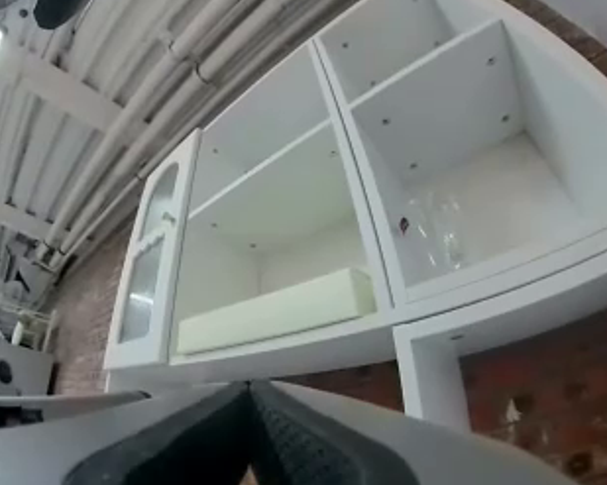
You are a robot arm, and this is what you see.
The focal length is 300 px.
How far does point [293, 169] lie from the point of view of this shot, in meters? 0.543 m.
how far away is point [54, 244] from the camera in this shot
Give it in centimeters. 228.5 cm.
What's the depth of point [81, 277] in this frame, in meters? 2.349 m.
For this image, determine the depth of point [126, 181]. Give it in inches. 69.6 in.
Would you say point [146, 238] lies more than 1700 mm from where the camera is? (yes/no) No.
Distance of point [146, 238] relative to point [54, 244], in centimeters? 255.0 cm.
